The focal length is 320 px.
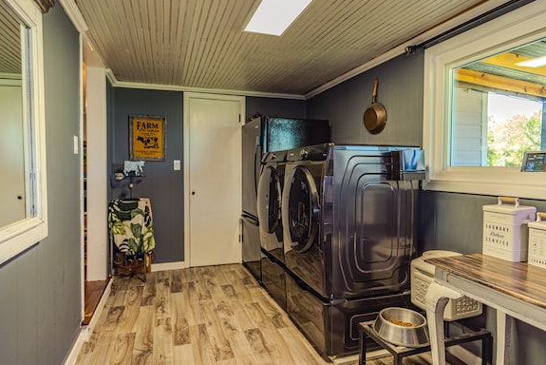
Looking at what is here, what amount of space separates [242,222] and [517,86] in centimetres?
313

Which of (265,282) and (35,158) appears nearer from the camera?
(35,158)

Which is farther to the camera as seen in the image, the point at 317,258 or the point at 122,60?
the point at 122,60

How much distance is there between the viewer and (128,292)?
128 inches

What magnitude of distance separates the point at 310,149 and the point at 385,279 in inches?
41.4

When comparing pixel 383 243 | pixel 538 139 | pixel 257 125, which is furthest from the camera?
pixel 257 125

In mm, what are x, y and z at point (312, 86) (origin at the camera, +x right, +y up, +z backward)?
(486, 1181, -3962)

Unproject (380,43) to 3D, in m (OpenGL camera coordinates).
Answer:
(0.86, 1.12, -2.60)

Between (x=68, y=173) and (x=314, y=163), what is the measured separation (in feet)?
5.16

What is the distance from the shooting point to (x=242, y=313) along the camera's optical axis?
2.82 metres

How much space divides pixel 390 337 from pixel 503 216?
912mm

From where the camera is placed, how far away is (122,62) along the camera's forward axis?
120 inches

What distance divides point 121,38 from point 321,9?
155 cm

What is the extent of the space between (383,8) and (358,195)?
1.19 meters

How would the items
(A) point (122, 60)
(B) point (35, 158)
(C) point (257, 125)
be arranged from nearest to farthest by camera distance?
(B) point (35, 158) → (A) point (122, 60) → (C) point (257, 125)

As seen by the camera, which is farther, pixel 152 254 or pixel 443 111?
pixel 152 254

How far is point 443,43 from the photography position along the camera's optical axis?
2288 mm

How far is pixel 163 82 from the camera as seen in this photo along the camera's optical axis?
3.77 metres

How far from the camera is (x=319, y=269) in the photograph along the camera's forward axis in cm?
214

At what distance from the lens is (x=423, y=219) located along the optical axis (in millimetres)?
2486

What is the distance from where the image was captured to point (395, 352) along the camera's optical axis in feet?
5.84

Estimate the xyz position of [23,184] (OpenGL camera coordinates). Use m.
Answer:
(-1.11, -0.01, -1.42)

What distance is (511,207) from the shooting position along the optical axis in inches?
67.5
